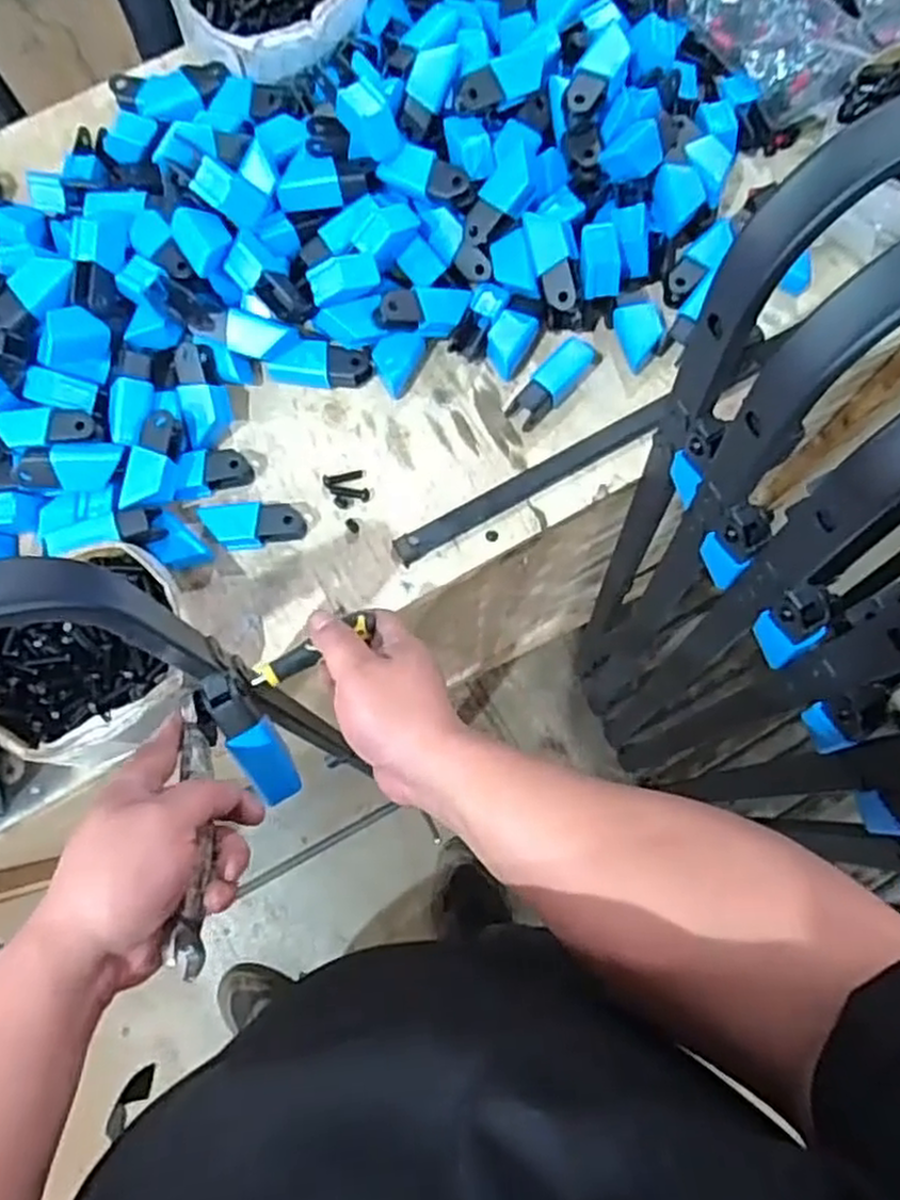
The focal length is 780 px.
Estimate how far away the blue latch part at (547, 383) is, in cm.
66.6
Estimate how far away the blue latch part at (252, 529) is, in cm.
65.3
